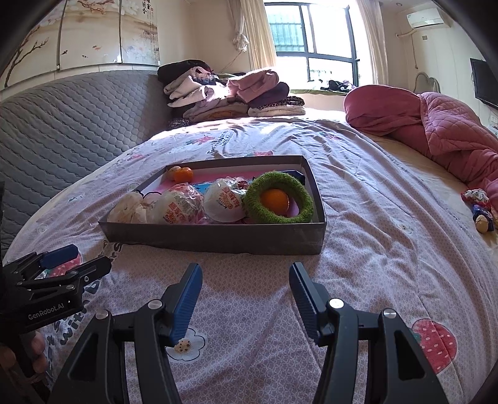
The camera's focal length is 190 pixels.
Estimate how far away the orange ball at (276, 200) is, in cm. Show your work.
Physical size ≈ 3.4 cm
Opposite edges: (263, 192), (288, 208)
Size in pixels = sqrt((288 - 263)^2 + (208 - 192)^2) = 30 px
Depth = focal length * physical size / size in pixels = 190 * 3.4 / 30 = 21.5 cm
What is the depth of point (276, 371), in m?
0.10
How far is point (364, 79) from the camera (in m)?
2.08
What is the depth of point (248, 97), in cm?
105.7
